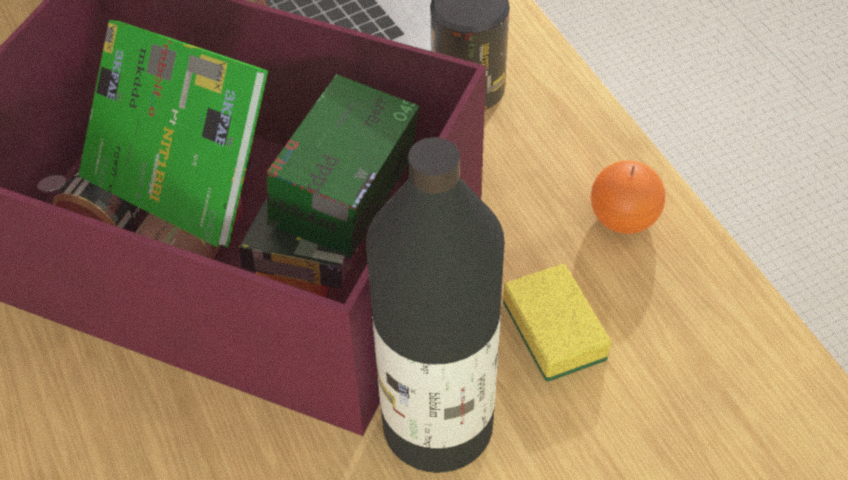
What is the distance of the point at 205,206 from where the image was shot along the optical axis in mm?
861

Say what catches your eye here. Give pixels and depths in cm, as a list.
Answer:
- bottle (436, 312): 71.0 cm
- coin (51, 183): 99.6 cm

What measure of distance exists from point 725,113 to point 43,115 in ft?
4.177

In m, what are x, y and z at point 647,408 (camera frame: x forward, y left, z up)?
(0.911, -0.178, -0.135)

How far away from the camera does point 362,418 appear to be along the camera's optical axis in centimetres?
88.1

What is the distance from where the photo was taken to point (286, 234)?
0.913 m

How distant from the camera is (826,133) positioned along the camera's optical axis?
6.296 ft

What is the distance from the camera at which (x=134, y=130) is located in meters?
0.923

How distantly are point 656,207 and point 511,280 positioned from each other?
0.140 meters

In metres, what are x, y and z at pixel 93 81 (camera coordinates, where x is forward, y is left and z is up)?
(1.071, 0.310, 0.149)

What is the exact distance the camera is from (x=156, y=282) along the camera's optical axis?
84.4 centimetres

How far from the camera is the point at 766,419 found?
0.903 meters

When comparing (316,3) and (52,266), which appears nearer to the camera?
(52,266)

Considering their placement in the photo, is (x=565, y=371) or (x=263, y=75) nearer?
(x=263, y=75)

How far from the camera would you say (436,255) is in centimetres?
68.6

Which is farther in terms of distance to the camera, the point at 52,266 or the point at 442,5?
the point at 442,5

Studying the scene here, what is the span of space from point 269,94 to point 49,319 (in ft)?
0.911

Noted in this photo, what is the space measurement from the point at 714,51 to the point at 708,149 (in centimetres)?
24.4
